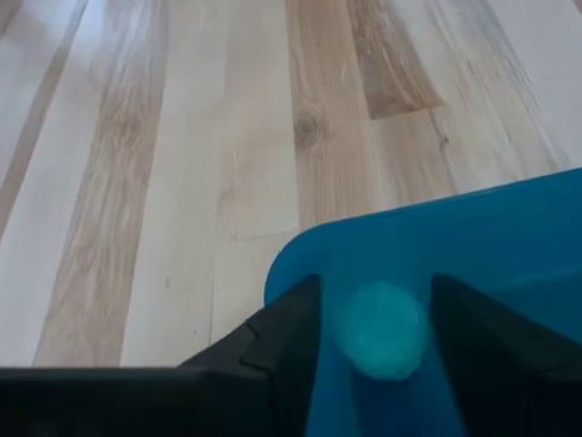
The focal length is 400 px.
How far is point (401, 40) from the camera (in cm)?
24.5
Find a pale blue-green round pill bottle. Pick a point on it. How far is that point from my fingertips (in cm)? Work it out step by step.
Where the fingertips would meet: at (379, 288), depth: about 10.9 cm
Pale blue-green round pill bottle: at (382, 328), depth: about 9.8 cm
Ahead = object depth - fingertip depth = 9.8 - 10.9 = -1.1 cm
Right of the fingertips: about 0.0 cm
Down from the fingertips: about 0.8 cm
Total distance = sqrt(ahead^2 + right^2 + down^2) = sqrt((-1.1)^2 + 0.0^2 + 0.8^2) = 1.4 cm
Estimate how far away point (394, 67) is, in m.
0.23
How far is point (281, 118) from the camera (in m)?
0.23
